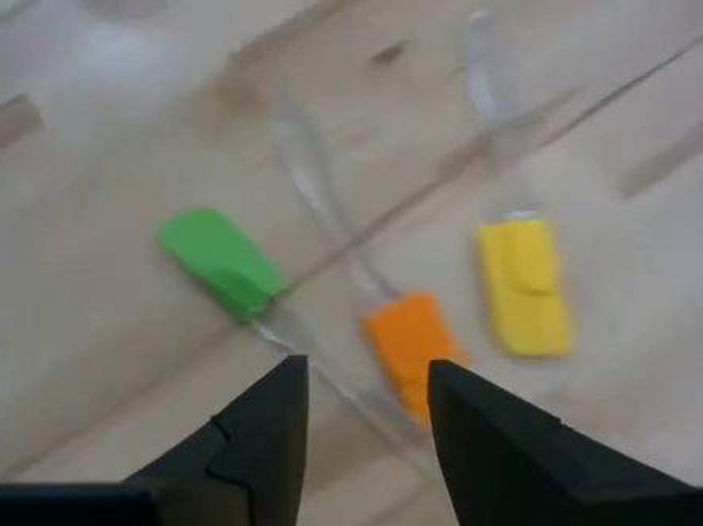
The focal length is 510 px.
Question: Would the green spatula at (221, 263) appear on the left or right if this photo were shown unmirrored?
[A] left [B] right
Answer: [A]

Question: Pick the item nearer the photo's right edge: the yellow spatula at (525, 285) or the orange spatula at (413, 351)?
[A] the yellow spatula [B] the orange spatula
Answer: [A]

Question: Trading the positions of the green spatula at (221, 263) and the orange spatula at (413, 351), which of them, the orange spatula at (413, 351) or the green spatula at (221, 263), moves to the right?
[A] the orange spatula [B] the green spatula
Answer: [B]

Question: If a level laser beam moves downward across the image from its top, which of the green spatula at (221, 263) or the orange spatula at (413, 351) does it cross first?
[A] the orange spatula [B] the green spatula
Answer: [B]

